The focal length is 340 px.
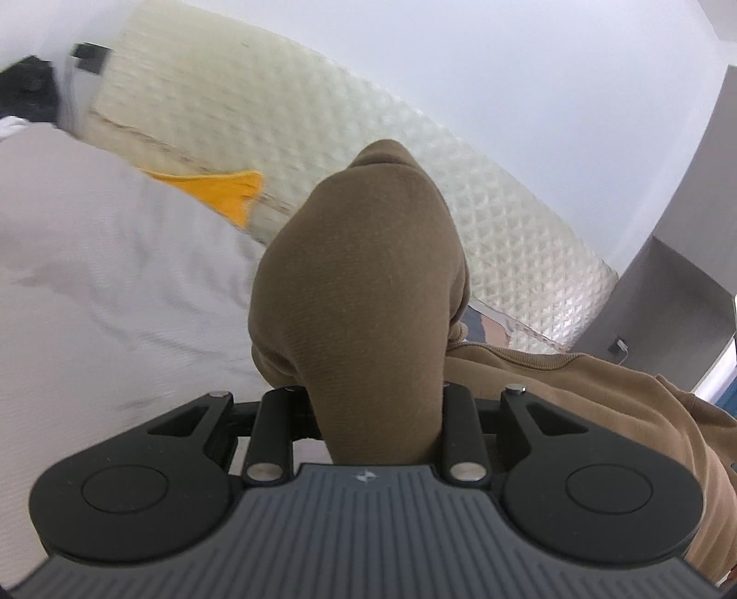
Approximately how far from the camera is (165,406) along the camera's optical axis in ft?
1.126

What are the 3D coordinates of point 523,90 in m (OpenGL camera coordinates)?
(0.422, 0.536, -0.747)

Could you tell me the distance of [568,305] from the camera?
1056 mm

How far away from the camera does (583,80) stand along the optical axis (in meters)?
0.729

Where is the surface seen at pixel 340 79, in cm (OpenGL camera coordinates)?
(-6.2, 47.3, -67.3)

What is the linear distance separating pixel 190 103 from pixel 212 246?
0.426 m

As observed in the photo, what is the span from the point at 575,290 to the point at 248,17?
1274 millimetres

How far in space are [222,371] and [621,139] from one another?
1.259 m

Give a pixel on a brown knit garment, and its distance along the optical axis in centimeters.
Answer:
[359, 295], 8.0 centimeters

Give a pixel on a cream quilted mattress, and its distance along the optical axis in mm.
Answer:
(330, 115), 712 mm

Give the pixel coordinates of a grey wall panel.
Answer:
(682,277)

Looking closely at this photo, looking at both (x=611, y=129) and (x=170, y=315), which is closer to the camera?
(x=170, y=315)

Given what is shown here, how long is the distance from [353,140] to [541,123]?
0.536 meters

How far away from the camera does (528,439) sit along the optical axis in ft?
0.220

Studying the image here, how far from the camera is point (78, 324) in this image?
0.328m

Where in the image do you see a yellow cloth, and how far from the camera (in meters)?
[231,194], 0.706 meters

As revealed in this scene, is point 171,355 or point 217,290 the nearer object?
point 171,355

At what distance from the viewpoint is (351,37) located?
65.5 centimetres

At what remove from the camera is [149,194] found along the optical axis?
464 millimetres

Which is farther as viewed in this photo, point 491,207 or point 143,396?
point 491,207

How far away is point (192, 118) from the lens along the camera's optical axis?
65.8cm

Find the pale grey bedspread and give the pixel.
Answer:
(92, 286)
